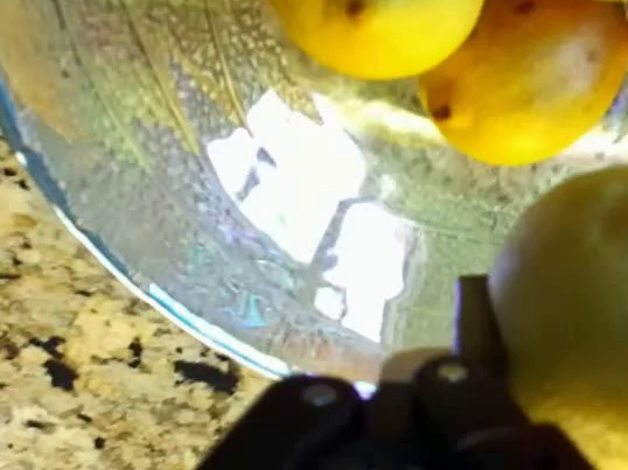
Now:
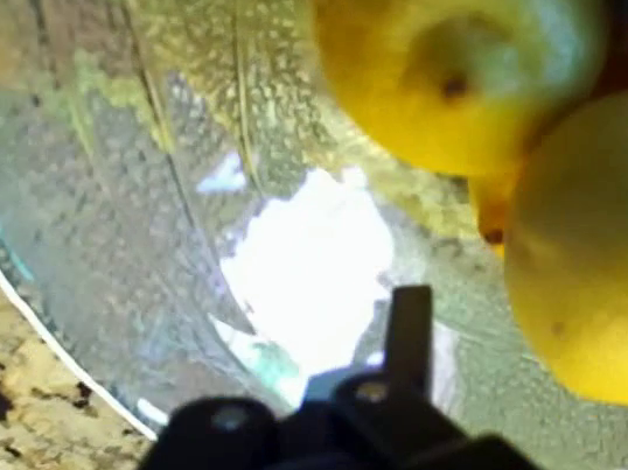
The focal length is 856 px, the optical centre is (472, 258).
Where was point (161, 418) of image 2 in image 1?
[204, 315]
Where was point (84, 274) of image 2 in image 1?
[124, 205]
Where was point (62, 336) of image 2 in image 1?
[116, 254]
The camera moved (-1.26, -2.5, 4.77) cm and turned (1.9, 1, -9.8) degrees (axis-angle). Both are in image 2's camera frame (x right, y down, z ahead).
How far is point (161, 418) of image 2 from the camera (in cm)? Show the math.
Same point in image 1: (204, 315)
Lens distortion: small
Corrected for the turn = (204, 315) rotated by (-1.9, -1, 9.8) degrees = (179, 296)
Disparity in y = 296 - 418 = -122 px
Pixels from centre = 296 - 258 = 38 px
Depth = (focal length * move down - pixels from centre * move ahead) / disparity = (856 * (-2.5) - 38 * 4.77) / (-122) = (-2140 - 181.26) / (-122) = -2321.26 / (-122) = 19.0 cm
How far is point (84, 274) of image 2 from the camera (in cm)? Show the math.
Same point in image 1: (124, 205)
Lens distortion: small
Corrected for the turn = (124, 205) rotated by (-1.9, -1, 9.8) degrees = (119, 173)
Disparity in y = 173 - 274 = -101 px
Pixels from centre = 173 - 258 = -85 px
Depth = (focal length * move down - pixels from centre * move ahead) / disparity = (856 * (-2.5) - (-85) * 4.77) / (-101) = (-2140 - (-405.45)) / (-101) = -1734.55 / (-101) = 17.2 cm
